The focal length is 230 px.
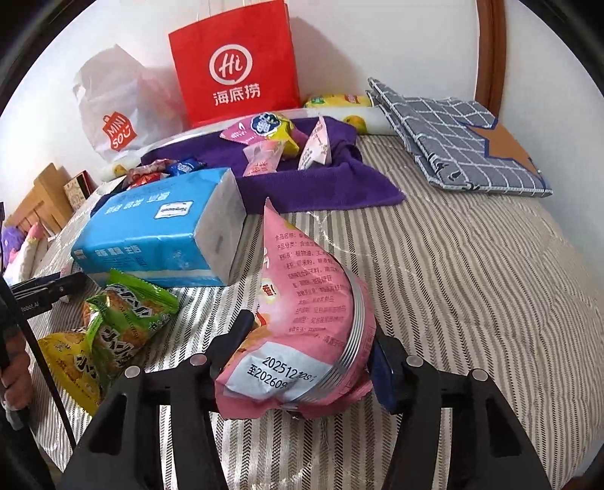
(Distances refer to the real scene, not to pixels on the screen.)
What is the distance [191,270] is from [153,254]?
29 mm

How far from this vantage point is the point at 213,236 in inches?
5.51

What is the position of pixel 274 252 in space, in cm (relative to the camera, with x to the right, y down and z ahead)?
(-1.3, -0.2, 9.3)

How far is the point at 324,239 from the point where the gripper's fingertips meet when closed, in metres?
0.076

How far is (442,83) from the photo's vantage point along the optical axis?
1.189 feet

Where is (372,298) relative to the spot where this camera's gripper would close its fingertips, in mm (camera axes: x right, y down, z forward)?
(42, -10, 14)

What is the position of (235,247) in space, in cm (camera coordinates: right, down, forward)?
(-5.6, -0.8, 18.0)

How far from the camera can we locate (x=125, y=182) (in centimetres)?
24.9

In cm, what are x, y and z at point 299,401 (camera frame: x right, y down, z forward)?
(-0.2, 5.3, 7.3)

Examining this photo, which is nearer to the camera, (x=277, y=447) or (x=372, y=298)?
(x=277, y=447)

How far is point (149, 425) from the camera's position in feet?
0.147

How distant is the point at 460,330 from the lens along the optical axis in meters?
0.119

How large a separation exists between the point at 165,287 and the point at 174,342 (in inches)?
2.03

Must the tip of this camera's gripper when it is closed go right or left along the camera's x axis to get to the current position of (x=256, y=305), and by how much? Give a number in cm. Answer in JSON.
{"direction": "left", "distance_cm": 3.3}

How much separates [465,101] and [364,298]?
20.30 inches

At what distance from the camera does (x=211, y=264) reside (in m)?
0.137

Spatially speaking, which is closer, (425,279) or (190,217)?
(190,217)

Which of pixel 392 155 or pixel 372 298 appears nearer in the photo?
pixel 372 298

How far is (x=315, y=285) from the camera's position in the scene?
0.280 ft

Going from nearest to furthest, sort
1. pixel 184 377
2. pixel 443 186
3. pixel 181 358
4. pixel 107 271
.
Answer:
1. pixel 184 377
2. pixel 181 358
3. pixel 107 271
4. pixel 443 186

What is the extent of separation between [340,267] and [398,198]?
0.489ft

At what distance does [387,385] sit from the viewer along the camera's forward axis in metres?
0.068

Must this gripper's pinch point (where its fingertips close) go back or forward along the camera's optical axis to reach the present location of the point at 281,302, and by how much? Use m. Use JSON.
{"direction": "back", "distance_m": 0.037}

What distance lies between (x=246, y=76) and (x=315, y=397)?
456 mm

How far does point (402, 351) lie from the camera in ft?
0.265

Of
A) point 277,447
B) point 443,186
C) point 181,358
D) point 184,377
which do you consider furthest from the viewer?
point 443,186

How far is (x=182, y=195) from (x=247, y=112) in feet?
1.062
